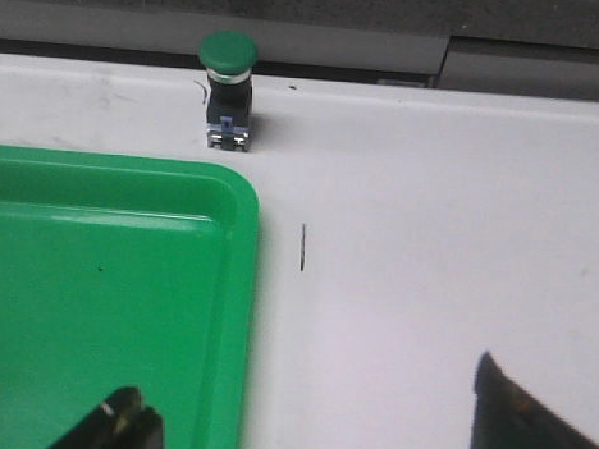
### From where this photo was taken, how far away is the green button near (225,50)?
40.3cm

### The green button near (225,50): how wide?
3.6cm

